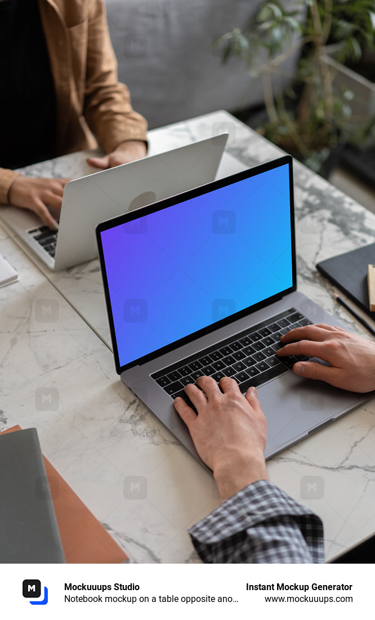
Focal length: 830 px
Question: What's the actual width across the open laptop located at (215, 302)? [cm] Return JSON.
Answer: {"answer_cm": 30.3}

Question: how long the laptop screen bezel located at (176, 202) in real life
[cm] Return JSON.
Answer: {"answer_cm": 39.1}

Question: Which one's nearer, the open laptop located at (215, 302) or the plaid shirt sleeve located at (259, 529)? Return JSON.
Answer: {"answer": "plaid shirt sleeve"}

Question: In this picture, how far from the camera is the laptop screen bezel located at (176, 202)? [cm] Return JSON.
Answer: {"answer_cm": 122.3}

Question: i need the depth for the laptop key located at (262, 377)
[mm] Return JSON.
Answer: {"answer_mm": 1281}

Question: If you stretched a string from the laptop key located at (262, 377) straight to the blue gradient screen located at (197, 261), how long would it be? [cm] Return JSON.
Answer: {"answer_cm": 20.5}

